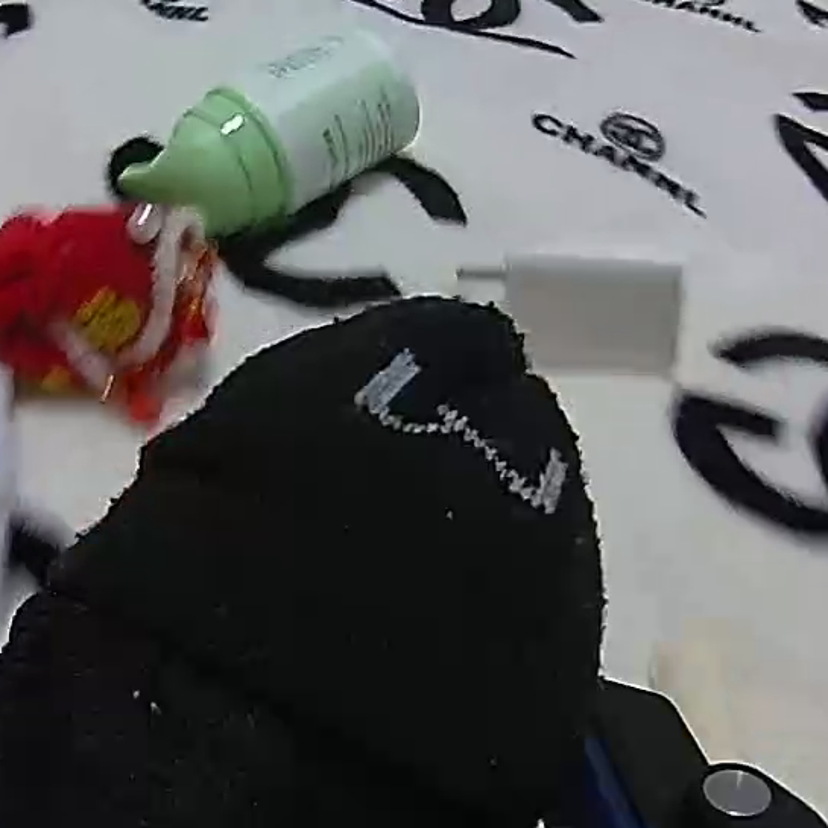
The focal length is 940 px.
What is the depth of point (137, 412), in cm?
23.4
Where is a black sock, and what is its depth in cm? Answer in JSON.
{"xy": [341, 558], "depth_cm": 7.7}
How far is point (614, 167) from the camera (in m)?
0.318
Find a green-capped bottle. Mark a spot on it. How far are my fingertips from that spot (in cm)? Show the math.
Where the fingertips would meet: at (299, 632), depth ≈ 13.1 cm
Green-capped bottle: at (295, 125), depth ≈ 27.6 cm
Forward = object depth − fingertip depth = 27.6 − 13.1 = 14.5 cm
Right of the fingertips ≈ -0.1 cm
Down from the fingertips ≈ -11.5 cm
Total distance = √(forward² + right² + down²) = √(14.5² + (-0.1)² + (-11.5)²) = 18.5 cm
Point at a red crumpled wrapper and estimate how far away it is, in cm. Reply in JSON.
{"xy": [90, 307], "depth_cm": 22.5}
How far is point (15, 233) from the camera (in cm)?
23.0
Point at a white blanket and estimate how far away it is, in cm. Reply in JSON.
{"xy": [599, 163], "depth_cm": 31.9}
